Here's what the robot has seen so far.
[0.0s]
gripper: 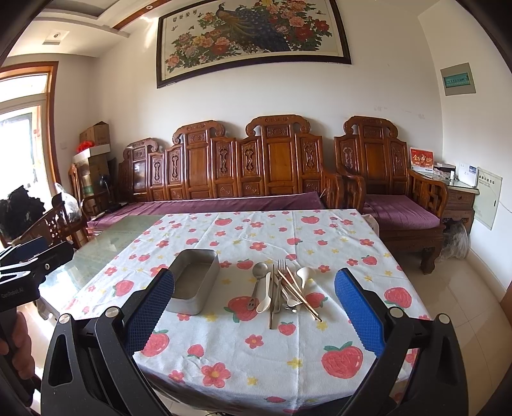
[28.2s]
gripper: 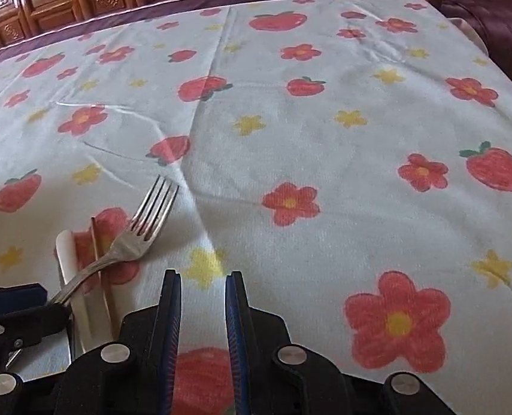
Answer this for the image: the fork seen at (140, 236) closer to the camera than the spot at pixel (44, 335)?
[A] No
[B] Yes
A
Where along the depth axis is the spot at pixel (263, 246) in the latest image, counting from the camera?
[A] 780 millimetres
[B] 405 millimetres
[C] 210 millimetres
C
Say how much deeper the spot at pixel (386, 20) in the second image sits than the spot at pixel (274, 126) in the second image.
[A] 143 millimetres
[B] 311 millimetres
A
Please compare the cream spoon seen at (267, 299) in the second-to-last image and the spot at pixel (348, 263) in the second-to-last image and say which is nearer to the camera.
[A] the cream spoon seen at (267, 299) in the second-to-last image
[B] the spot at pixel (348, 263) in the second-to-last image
A
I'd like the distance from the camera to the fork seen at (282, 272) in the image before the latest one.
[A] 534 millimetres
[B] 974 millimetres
A
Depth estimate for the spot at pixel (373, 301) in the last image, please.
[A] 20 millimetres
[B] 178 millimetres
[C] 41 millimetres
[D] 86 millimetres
B
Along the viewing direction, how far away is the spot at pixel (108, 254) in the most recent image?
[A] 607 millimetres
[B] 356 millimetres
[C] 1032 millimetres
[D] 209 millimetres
D
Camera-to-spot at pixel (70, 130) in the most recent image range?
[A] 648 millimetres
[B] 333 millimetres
B
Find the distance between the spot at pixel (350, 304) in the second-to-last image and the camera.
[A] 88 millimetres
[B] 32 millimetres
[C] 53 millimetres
A
